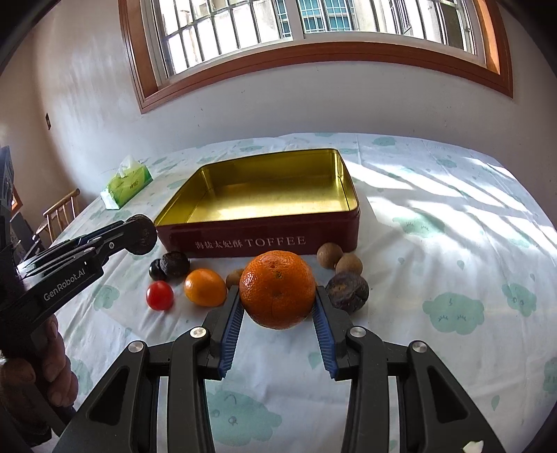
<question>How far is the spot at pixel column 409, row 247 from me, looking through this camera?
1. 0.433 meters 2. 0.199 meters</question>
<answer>2</answer>
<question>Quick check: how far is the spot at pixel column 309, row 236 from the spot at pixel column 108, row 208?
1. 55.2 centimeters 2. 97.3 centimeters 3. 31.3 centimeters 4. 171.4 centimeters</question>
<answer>1</answer>
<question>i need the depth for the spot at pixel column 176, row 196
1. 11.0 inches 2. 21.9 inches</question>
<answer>1</answer>
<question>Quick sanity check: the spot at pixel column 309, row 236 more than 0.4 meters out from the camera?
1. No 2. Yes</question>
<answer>1</answer>
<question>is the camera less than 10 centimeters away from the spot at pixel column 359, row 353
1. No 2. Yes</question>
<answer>2</answer>
